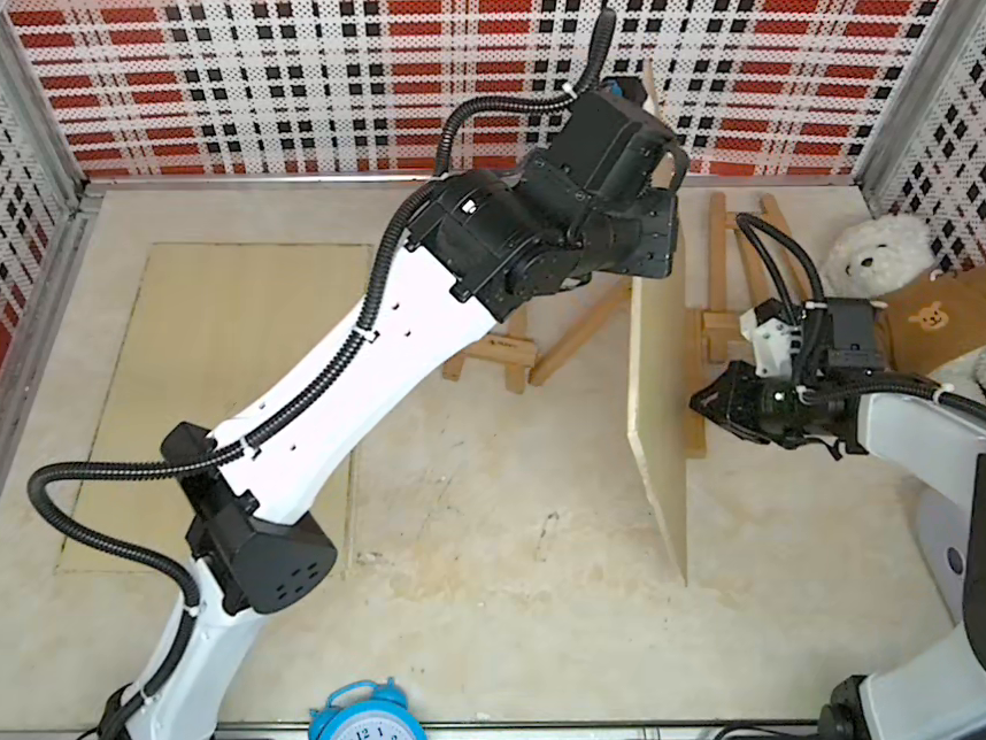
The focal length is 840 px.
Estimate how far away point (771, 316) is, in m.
0.881
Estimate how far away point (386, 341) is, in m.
0.487
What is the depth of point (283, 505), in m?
0.489
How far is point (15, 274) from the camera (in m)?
1.136
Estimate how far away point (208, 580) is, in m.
0.560
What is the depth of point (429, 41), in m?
1.109
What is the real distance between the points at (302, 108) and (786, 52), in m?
0.665
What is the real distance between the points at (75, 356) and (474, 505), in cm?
52.5
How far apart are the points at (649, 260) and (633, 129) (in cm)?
14.7
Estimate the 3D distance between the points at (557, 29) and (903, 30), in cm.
44.4
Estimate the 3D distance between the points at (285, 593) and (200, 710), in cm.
17.8
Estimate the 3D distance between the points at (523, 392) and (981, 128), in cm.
64.6
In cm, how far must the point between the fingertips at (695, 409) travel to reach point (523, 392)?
19.8
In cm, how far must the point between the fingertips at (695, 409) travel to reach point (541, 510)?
20.7
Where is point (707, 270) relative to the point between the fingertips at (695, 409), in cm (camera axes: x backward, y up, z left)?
-19.0, 15.4, -7.4
